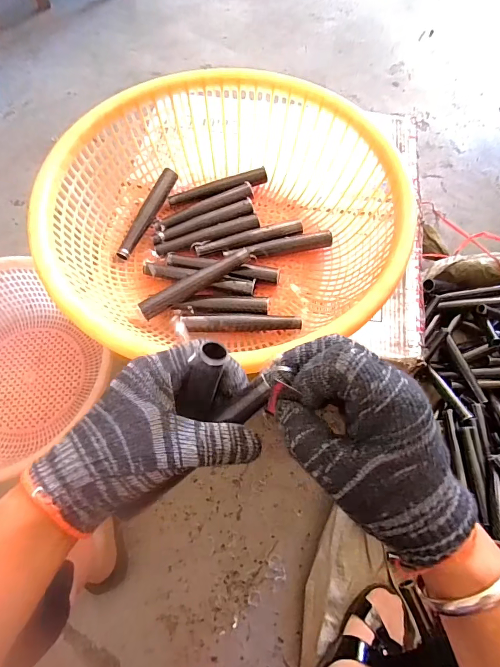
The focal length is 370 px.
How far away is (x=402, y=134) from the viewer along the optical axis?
60.4cm

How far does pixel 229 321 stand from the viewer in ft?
1.48

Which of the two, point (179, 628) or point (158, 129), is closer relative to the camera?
point (158, 129)

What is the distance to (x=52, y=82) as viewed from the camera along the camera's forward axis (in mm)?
1090

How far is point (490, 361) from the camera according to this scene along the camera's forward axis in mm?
702

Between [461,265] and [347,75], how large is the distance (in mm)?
723

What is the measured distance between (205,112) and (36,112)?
81.5 centimetres

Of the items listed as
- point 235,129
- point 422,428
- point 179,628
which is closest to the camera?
point 422,428

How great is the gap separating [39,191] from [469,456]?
734 mm

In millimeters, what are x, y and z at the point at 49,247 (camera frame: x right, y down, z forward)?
(-207, -88, 382)

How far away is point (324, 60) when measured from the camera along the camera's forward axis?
1103 mm

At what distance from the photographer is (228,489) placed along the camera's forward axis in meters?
0.67

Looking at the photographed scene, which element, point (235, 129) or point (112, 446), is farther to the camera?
point (235, 129)

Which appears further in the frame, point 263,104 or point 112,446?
point 263,104

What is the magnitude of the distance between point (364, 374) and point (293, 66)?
1.23m

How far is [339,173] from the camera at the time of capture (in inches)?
19.75

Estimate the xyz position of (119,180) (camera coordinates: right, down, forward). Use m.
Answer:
(-0.178, -0.208, 0.506)

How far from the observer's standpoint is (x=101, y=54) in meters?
1.16

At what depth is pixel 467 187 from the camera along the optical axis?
36.41 inches

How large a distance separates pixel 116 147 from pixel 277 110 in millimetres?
220

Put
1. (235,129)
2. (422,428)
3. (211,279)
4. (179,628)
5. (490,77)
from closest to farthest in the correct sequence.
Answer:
1. (422,428)
2. (211,279)
3. (235,129)
4. (179,628)
5. (490,77)

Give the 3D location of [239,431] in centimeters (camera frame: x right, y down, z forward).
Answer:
(-0.6, 6.0, 22.6)

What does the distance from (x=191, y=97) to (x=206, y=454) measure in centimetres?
48.0
